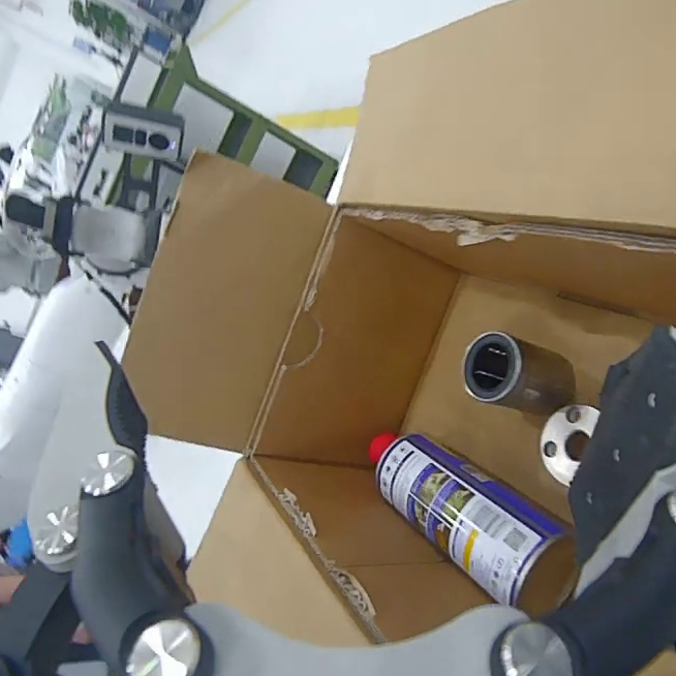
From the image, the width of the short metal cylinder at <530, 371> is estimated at 0.05 metres.
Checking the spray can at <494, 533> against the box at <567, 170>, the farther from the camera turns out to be the spray can.
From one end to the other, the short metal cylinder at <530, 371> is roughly 0.08 metres.
